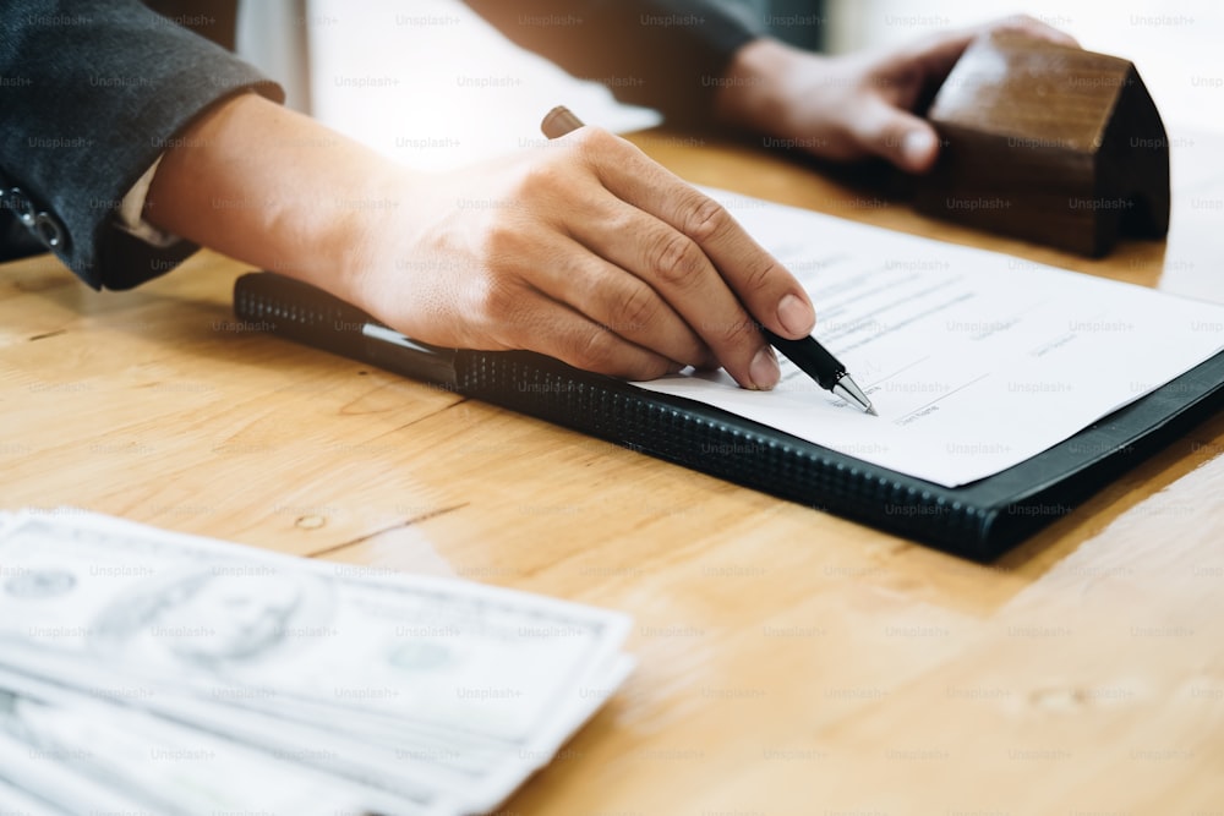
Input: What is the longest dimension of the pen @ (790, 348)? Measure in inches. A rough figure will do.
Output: About 5 inches
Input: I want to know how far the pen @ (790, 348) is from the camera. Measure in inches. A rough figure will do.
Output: About 21 inches
